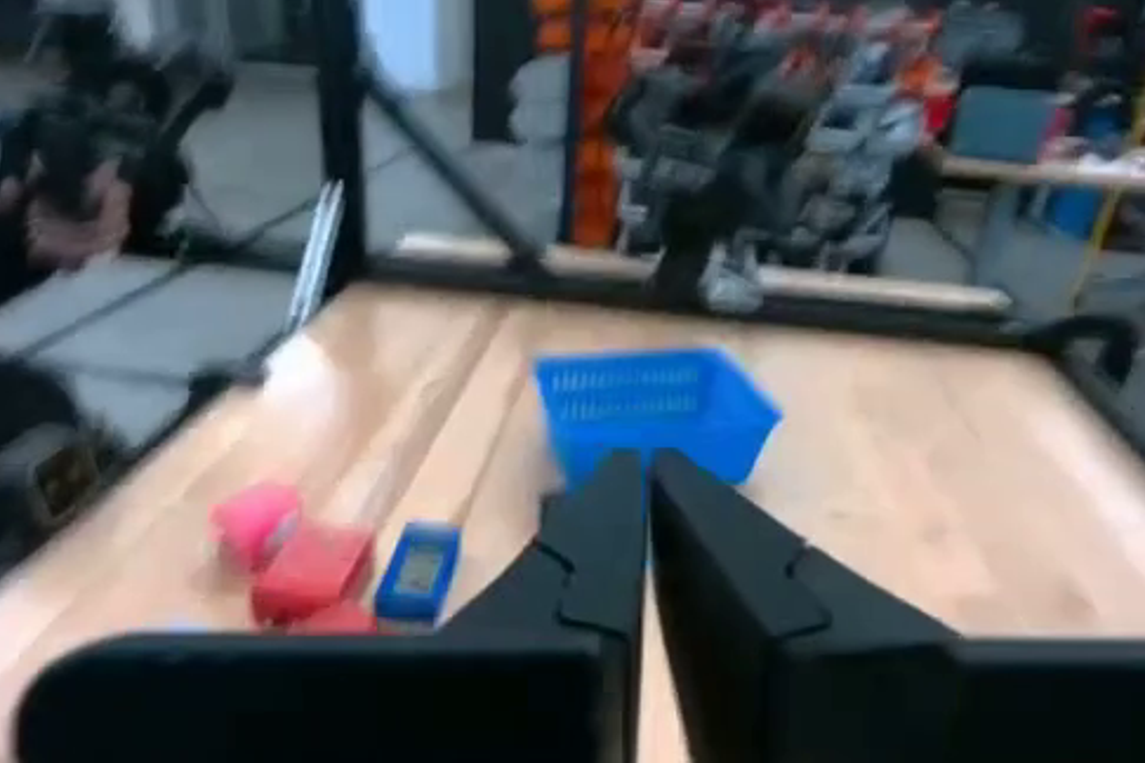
The width across the red charger at <316, 575> works out to 0.057 m.
The picture puts the pink charger at <253, 519> at a depth of 0.426 m.
Between the red charger at <316, 575> and the pink charger at <253, 519>, the distance is 0.060 m.
From the viewpoint of this photo, the red charger at <316, 575> is 0.394 m away.
